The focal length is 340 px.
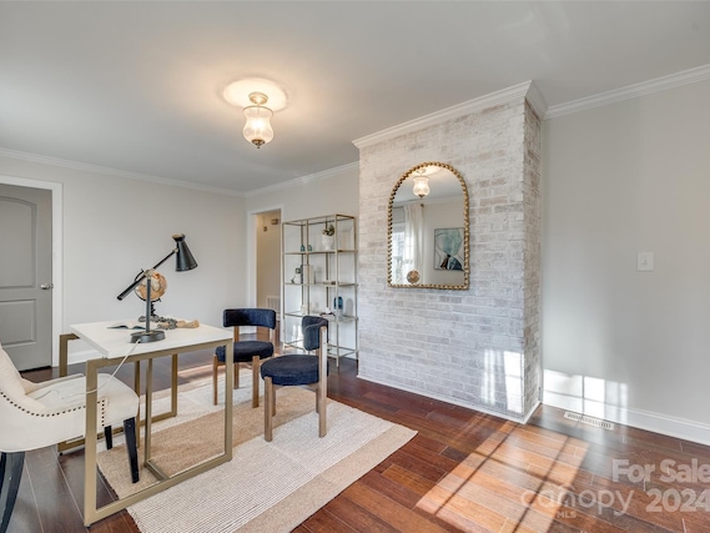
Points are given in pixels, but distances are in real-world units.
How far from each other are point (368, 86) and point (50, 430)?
264 centimetres

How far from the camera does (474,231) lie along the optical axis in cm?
278

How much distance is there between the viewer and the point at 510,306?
2.59 metres

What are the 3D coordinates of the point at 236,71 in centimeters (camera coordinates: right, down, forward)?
(-77, -126, 219)

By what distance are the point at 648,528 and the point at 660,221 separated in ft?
6.16

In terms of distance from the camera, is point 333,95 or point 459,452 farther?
point 333,95

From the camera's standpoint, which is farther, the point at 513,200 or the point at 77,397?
the point at 513,200

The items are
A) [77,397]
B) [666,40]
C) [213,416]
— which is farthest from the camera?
[213,416]

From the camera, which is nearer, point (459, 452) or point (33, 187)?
point (459, 452)

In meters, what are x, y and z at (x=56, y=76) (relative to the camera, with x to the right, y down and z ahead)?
(-1.98, -1.25, 2.19)

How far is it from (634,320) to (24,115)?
16.4 feet

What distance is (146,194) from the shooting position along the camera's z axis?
4569 mm

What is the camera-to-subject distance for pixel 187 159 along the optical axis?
3.94 metres

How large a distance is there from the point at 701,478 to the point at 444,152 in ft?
8.50

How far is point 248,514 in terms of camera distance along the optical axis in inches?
61.6

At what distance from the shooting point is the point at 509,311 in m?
2.60

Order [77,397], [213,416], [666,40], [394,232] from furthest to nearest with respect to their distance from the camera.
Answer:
[394,232] → [213,416] → [666,40] → [77,397]

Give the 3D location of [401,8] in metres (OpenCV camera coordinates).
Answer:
(0.23, -1.28, 1.71)

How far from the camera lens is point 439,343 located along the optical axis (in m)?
2.95

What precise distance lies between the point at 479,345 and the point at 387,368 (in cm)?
94

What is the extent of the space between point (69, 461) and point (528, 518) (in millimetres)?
2510

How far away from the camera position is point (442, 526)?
1.55 m

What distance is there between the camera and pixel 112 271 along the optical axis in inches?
167
